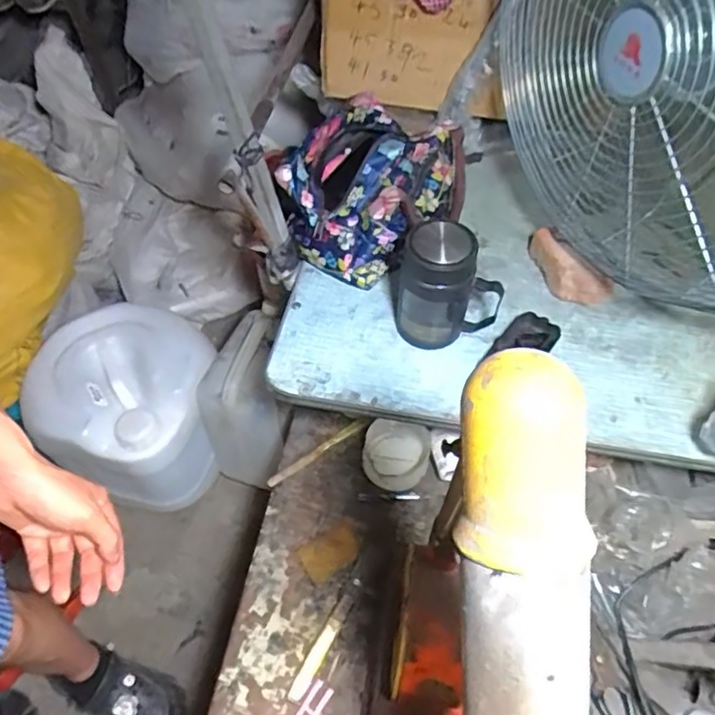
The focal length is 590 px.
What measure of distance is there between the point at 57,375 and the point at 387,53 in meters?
0.750

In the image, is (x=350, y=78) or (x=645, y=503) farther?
(x=350, y=78)

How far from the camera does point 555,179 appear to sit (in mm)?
751

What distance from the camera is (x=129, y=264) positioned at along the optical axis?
4.536 feet

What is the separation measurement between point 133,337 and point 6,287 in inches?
7.96

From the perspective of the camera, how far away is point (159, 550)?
1.150 metres

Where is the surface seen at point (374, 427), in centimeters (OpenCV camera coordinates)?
(2.3, 9.9, 82.0)

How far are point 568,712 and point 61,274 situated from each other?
3.218ft

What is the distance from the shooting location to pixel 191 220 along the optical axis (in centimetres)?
142.1

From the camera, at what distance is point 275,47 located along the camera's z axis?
4.121 feet

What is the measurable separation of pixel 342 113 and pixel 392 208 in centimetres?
18.7

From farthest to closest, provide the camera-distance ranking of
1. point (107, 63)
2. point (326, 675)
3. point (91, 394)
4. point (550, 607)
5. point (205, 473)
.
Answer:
point (107, 63) → point (205, 473) → point (91, 394) → point (326, 675) → point (550, 607)

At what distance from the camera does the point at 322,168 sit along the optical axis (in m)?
0.783

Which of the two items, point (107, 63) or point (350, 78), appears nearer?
point (350, 78)

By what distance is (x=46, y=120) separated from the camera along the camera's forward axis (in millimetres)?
1297

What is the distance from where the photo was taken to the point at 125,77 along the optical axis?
57.85 inches

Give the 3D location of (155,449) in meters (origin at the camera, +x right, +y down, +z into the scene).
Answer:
(-0.333, 0.151, 0.966)

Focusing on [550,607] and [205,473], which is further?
[205,473]

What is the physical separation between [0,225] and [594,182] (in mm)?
874

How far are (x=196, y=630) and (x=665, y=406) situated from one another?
0.867m

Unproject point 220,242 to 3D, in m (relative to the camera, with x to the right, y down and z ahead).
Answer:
(-0.318, -0.267, 1.354)

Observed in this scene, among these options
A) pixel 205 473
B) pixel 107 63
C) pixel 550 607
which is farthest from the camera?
pixel 107 63

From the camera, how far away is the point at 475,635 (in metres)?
0.281
